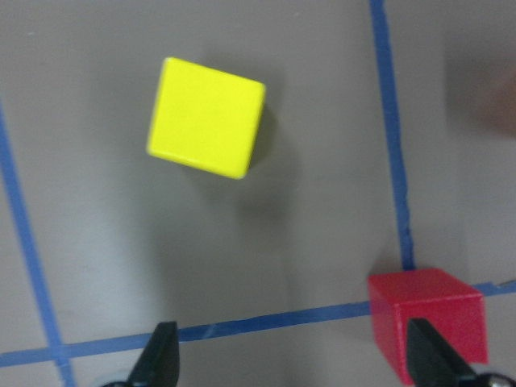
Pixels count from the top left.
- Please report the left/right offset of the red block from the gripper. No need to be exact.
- Right 8 cm
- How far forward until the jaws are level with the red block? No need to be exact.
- Approx. 5 cm
